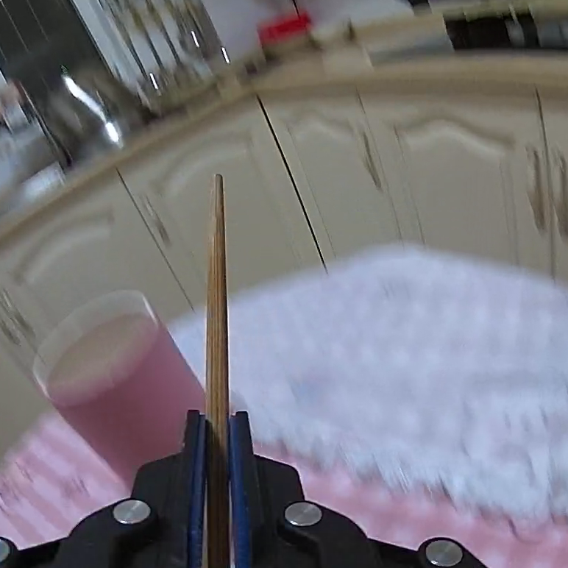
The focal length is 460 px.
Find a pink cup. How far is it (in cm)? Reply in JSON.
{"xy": [122, 381], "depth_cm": 22.1}
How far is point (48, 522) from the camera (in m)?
0.298
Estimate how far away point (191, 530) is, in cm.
7.9
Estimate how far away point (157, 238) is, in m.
1.163
